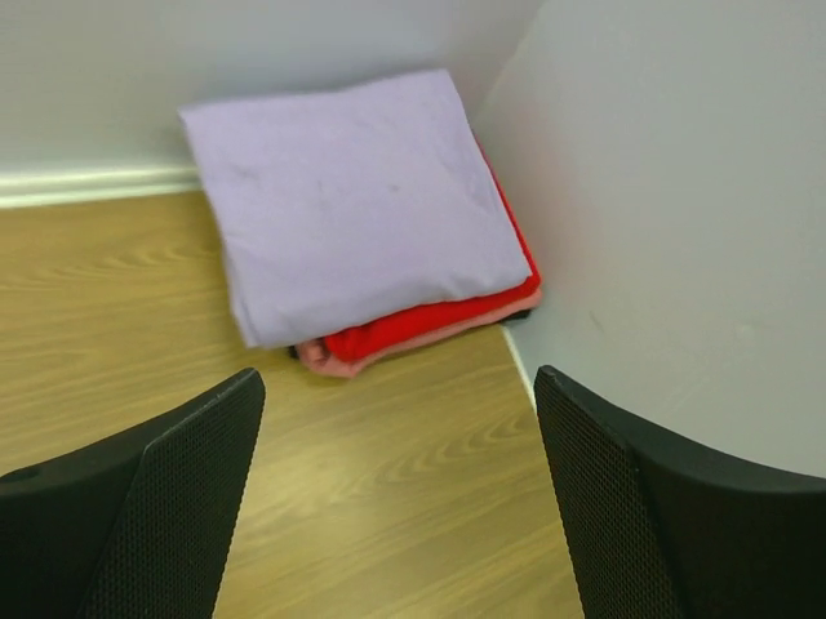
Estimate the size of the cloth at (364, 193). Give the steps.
Actual size ~ 22.8 cm
Edges: (219, 230), (484, 163)
Apparent size = sqrt((484 - 219)**2 + (230 - 163)**2) = 273 px
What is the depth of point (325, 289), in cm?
35.9
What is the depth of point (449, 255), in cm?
40.0
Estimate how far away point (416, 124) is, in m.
0.426
